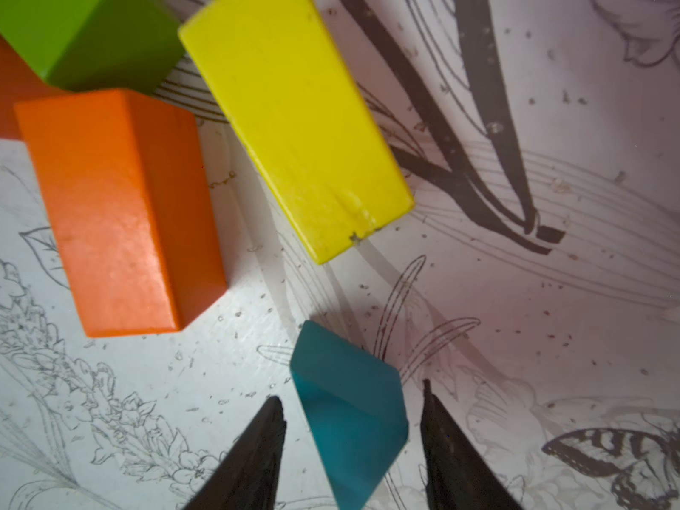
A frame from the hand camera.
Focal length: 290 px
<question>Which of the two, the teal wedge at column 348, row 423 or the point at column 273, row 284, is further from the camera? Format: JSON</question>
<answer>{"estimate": "point at column 273, row 284"}</answer>
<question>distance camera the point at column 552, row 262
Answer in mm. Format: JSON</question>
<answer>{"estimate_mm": 98}</answer>
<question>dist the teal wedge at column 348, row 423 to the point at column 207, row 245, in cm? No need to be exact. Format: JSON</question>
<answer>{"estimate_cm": 7}</answer>
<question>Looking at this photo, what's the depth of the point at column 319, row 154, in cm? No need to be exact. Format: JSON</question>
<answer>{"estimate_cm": 7}</answer>
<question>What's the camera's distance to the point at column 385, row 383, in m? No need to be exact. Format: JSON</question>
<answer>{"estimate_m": 0.10}</answer>
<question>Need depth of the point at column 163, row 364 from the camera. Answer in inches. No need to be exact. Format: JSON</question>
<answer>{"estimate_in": 5}</answer>
